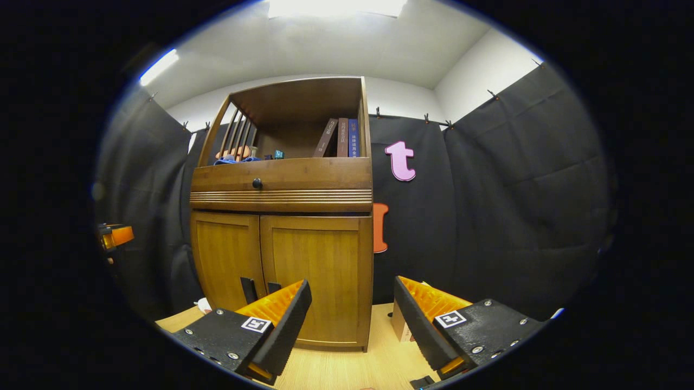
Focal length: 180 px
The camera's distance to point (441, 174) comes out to 1037 millimetres.
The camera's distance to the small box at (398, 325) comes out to 511 millimetres.
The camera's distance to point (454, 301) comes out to 79 millimetres.
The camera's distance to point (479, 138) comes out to 825 millimetres.
